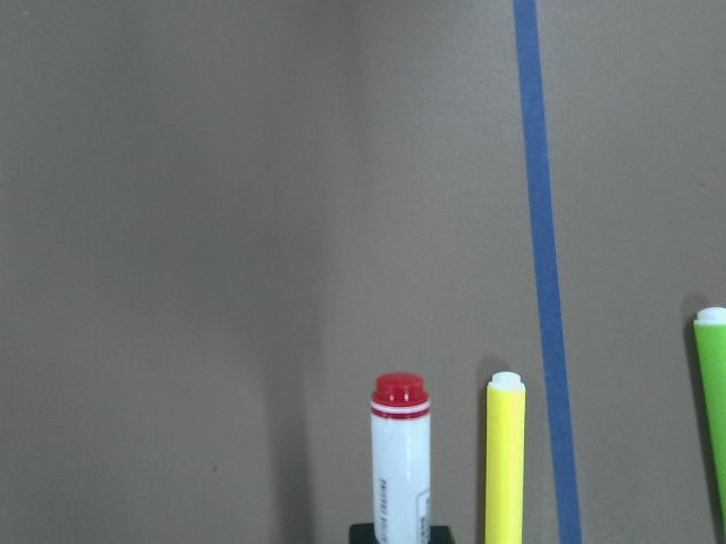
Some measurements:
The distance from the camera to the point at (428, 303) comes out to 0.219 meters.
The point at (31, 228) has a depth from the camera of 0.218 meters.
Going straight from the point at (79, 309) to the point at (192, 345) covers 0.049 meters.
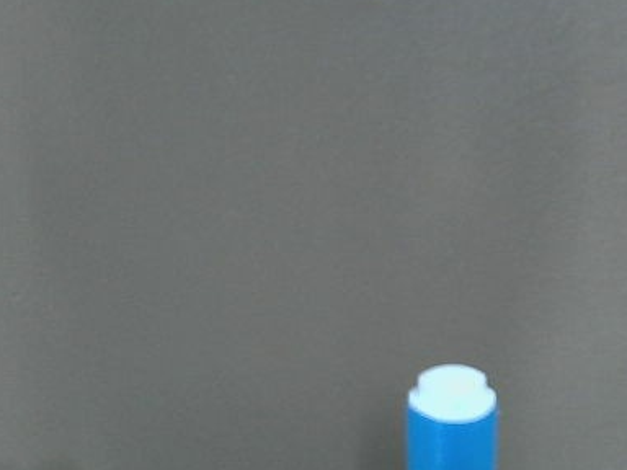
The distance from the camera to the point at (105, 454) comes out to 0.216 meters.
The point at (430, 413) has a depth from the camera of 0.128 meters.
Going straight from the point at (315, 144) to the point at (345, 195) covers 0.015 meters.
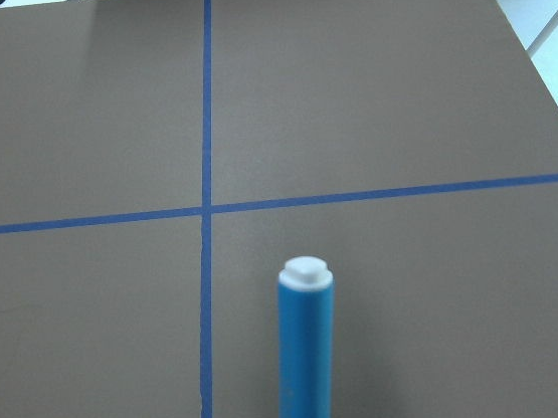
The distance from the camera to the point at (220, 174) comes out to 0.509 meters.
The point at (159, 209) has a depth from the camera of 0.485 meters.
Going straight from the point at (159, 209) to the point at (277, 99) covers 0.201 meters.
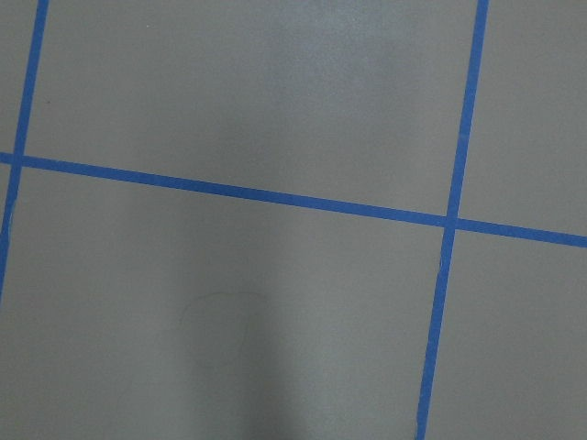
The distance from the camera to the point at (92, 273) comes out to 0.391 meters.
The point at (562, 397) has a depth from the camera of 0.384 meters.
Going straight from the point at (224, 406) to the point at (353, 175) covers 0.243 meters.
